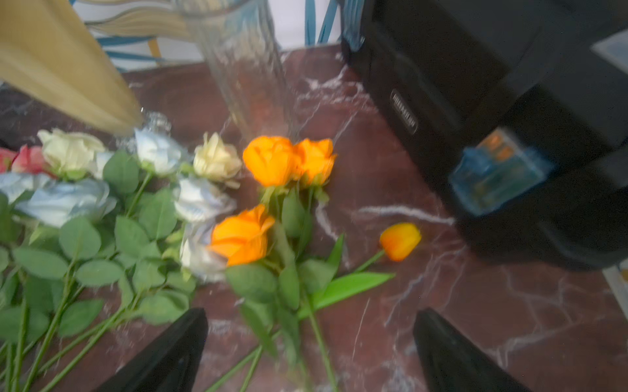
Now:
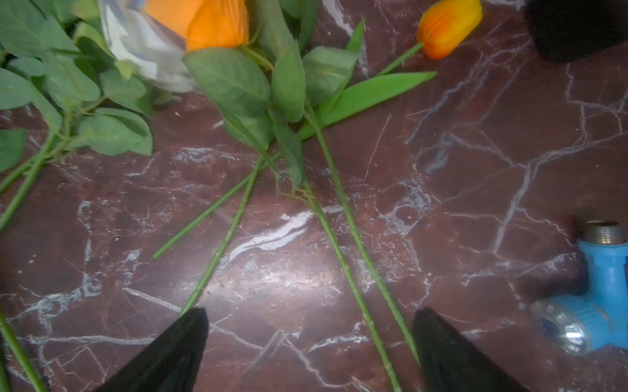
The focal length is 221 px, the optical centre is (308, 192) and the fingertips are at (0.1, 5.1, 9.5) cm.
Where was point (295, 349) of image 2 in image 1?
out of view
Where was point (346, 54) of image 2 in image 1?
[328, 264]
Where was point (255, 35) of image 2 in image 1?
[270, 250]
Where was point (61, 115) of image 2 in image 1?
[133, 295]
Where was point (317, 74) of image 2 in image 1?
[309, 276]
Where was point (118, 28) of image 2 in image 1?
[189, 253]
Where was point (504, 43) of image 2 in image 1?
[447, 247]
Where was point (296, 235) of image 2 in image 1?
out of view
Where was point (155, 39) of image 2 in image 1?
[209, 259]
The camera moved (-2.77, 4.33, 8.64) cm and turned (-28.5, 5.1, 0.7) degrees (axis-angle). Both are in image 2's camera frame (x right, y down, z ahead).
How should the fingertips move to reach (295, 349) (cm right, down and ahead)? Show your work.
Same point in image 1: out of view, so can't triangulate
Estimated depth ≈ 21.6 cm
Right of the camera ≈ -1.3 cm
Down from the camera ≈ 14.3 cm
Offset = (right, down, depth) - fingertips = (-1.3, 14.3, 21.6) - (0.1, 5.1, 9.5) = (-1.4, 9.2, 12.1) cm
Is that point where the fingertips would close? no
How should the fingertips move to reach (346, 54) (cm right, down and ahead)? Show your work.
Same point in image 1: (328, 264)
Lens distortion: small, but non-square pixels can throw off triangulation
Estimated depth ≈ 16.4 cm
Right of the camera ≈ 2.8 cm
Down from the camera ≈ -9.6 cm
Offset = (right, down, depth) - fingertips = (2.8, -9.6, 16.4) - (0.1, 5.1, 9.5) = (2.7, -14.7, 6.9) cm
Is that point where the fingertips would close? no
